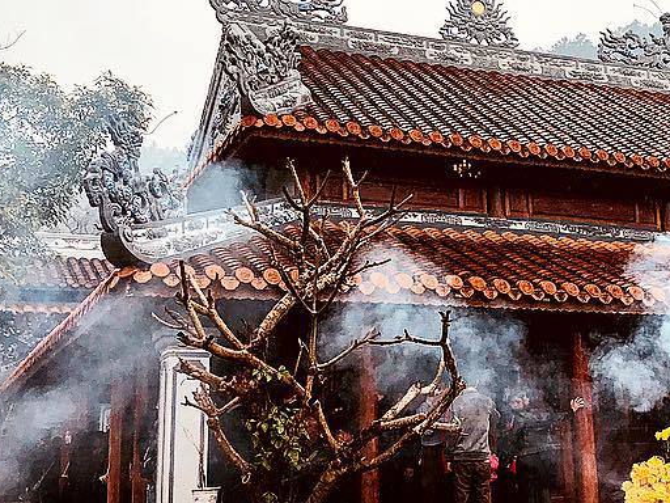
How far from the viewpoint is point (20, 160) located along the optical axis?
52.6ft

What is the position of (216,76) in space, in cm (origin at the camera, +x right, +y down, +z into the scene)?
(-176, -262, 1628)

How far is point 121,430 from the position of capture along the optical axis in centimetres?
1347

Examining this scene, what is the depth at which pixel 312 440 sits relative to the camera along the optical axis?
942cm

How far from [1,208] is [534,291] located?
7.79 metres

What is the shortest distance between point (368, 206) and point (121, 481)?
171 inches

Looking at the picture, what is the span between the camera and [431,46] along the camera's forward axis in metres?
17.0

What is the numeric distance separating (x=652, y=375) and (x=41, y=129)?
9.56 meters

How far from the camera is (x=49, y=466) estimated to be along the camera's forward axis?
1909 cm

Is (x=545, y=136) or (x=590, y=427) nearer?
(x=590, y=427)

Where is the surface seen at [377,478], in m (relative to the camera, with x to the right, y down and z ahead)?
(0.46, 2.37, 11.45)

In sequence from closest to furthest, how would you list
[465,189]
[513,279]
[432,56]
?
[513,279], [465,189], [432,56]

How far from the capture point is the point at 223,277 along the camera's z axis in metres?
10.1

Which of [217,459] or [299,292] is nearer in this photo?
[299,292]

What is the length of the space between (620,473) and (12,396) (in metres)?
9.52

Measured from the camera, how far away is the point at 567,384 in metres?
12.4

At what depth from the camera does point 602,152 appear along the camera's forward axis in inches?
539

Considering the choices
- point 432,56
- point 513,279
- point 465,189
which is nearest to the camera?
point 513,279

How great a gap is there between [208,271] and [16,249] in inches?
246

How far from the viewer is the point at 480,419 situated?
11011 millimetres

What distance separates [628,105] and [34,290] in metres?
9.77

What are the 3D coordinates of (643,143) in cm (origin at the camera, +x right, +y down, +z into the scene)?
(434, -151, 1469)

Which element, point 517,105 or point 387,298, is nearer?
point 387,298
